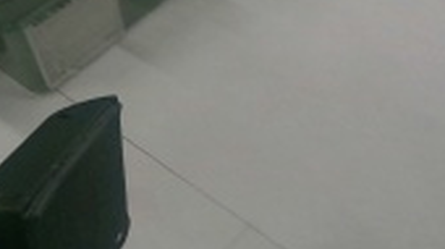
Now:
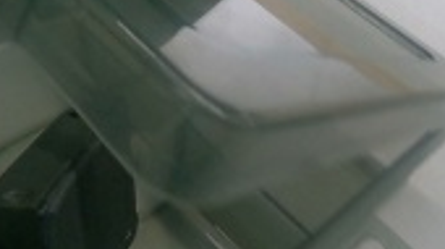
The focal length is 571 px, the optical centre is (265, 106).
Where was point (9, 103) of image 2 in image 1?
out of view
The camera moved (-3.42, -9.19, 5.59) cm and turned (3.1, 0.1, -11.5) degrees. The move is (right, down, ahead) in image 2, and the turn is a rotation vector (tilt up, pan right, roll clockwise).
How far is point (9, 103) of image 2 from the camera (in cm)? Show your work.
Match in image 1: out of view, so can't triangulate
Depth ~ 17.1 cm
